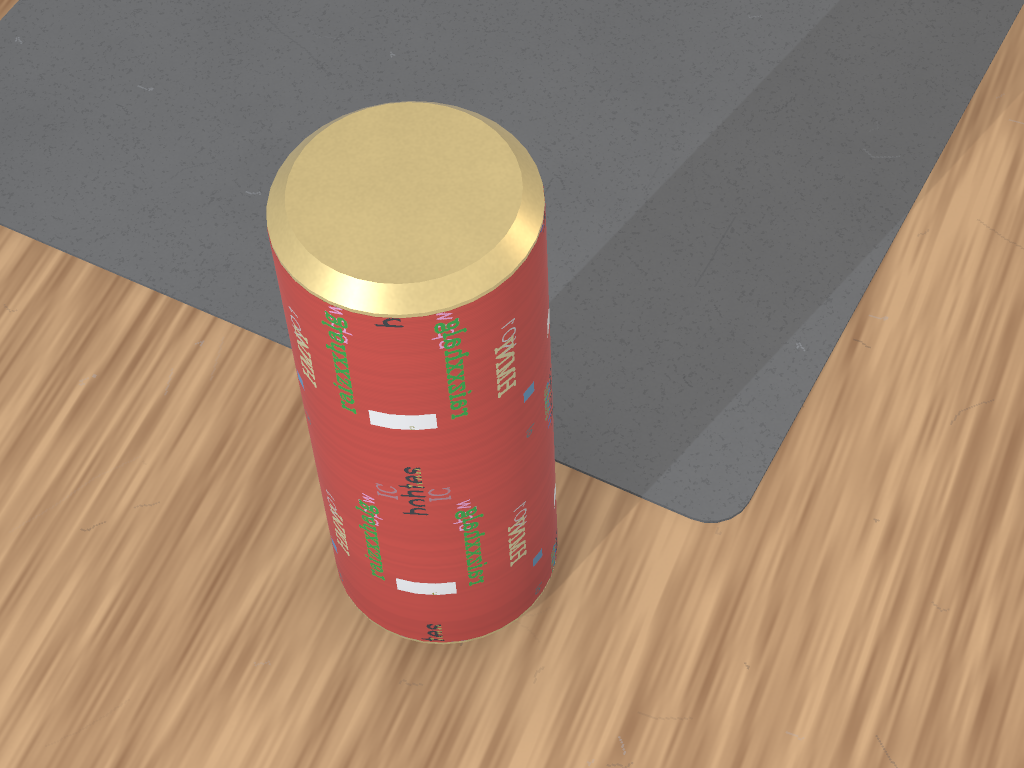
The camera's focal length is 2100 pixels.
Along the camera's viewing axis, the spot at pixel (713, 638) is 489 mm out.
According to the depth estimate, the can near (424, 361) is 395 mm from the camera.
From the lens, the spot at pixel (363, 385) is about 404 mm away.
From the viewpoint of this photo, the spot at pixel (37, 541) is 511 mm away.
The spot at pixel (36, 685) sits 488 mm from the camera.
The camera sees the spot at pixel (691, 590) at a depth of 496 mm.
